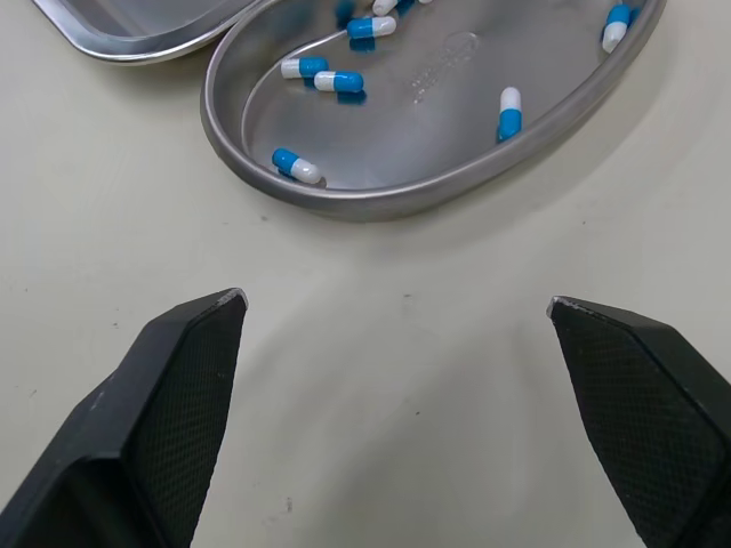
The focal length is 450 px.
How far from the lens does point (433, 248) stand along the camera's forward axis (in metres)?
0.152

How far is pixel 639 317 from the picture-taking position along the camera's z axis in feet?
0.265

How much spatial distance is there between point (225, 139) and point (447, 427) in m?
0.113

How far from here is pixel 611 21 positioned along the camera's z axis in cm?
16.3

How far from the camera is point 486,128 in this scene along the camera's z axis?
16.3 cm

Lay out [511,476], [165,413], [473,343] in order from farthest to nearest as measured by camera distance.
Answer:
[473,343] → [511,476] → [165,413]

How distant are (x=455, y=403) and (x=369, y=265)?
0.053 metres

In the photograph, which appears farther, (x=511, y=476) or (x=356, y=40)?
(x=356, y=40)

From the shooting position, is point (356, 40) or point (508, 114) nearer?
point (508, 114)

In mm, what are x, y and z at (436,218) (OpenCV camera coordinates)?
(25, -20, 155)

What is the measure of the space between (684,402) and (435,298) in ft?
0.282

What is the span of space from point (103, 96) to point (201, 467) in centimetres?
20.4

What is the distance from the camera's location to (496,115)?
6.46 inches

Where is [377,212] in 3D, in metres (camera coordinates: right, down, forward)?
(0.003, -0.020, 0.136)

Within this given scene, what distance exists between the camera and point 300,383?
0.140 m

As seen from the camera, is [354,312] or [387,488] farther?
[354,312]

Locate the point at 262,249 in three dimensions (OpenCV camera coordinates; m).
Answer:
(-0.038, -0.010, 0.165)

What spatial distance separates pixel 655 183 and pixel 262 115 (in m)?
0.148

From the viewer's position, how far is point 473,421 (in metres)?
0.126

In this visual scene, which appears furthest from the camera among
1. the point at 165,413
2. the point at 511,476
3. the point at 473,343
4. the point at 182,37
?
the point at 182,37

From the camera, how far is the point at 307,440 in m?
0.132

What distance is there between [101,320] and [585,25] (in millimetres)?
217

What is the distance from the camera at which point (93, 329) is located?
0.161 m
